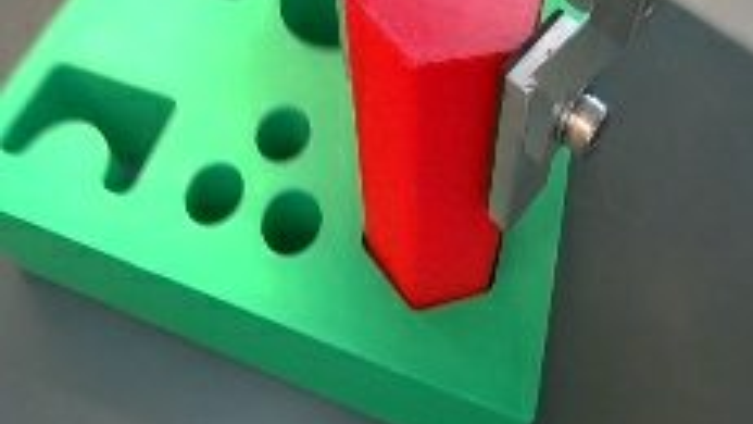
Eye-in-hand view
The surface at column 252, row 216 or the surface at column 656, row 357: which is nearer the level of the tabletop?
the surface at column 656, row 357

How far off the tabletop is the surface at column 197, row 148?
about 4.8 centimetres

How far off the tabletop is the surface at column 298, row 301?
about 4.7 centimetres

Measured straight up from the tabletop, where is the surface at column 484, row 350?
about 4.5 centimetres

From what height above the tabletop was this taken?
about 20.4 centimetres

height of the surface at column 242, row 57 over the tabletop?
about 4.8 centimetres

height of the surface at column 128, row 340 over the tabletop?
about 0.0 centimetres

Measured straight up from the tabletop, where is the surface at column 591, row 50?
about 12.9 centimetres

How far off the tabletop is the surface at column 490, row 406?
about 4.4 centimetres

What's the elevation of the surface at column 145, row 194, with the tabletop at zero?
about 4.7 centimetres

